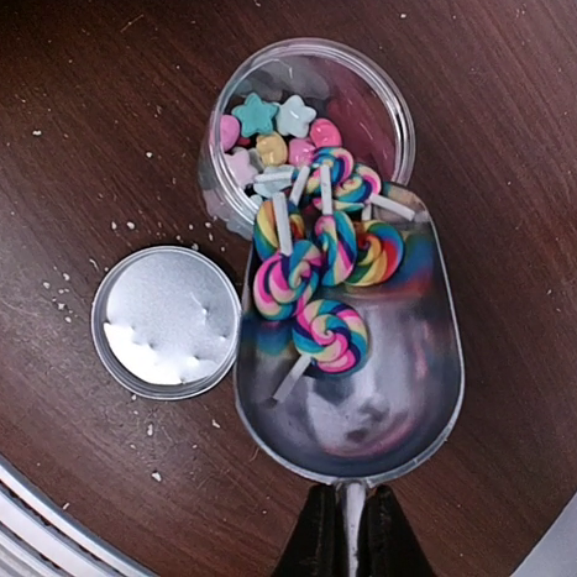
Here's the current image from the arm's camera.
Left/right offset of the round metal lid near <167, 305> with respect to the end effector in centimeters? Leave out the unit. Use signs: + is right.
-10.3
Camera-to-metal scoop near <353, 431> range in centimeters? Leave out the unit.
10.1
In the image from the wrist camera, what shift lines the gripper up on the metal scoop near <353, 431> in centimeters? Leave out the unit. Positive means right and down.
(0.1, -1.1)
How far past the fingertips, in the pointing direction, is the round metal lid near <167, 305> in centimeters? Leave out the unit.
13.5
